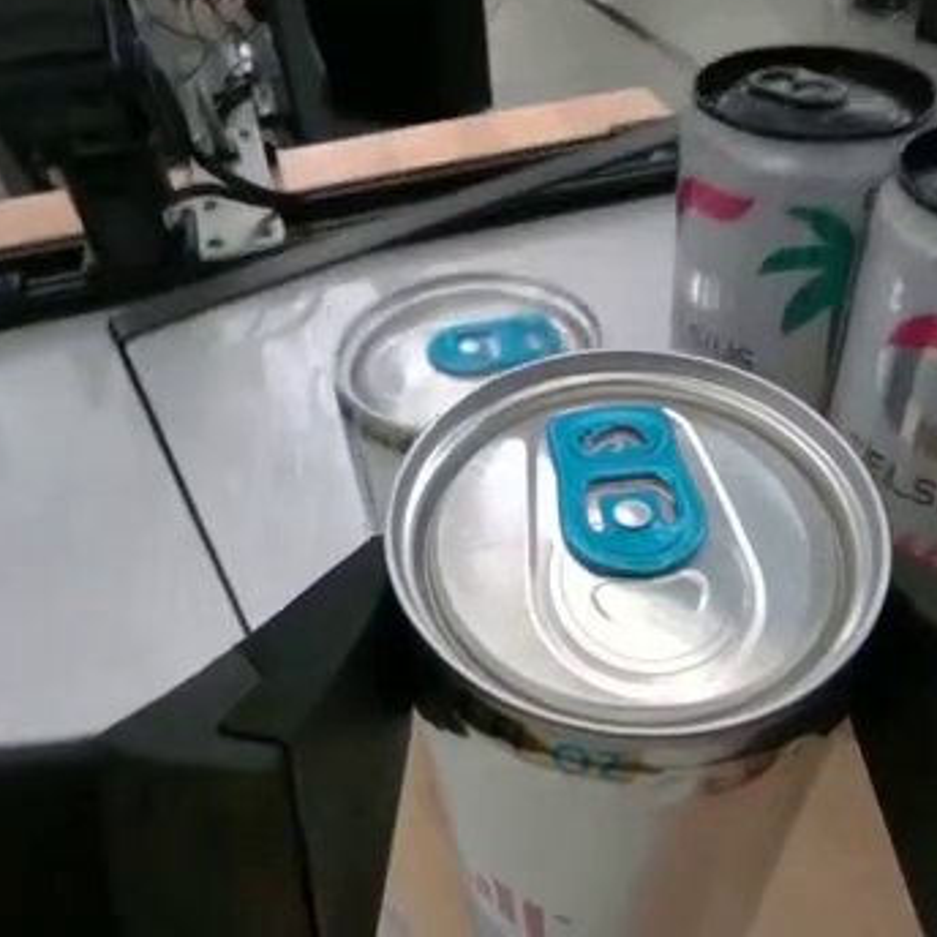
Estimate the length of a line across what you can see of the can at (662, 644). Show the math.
Real size ≈ 4.1 cm
Edge pixels: (423, 644), (859, 644)
Size in pixels = 859 − 423 = 436 px
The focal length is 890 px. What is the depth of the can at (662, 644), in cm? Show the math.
Distance from the camera = focal length × real size / size in pixels = 890 × 4.1 / 436 = 8.4 cm
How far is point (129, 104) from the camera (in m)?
0.452
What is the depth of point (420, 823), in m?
0.234
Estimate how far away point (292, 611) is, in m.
0.082
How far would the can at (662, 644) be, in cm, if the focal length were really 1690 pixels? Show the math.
Distance from the camera = focal length × real size / size in pixels = 1690 × 4.1 / 436 = 15.9 cm
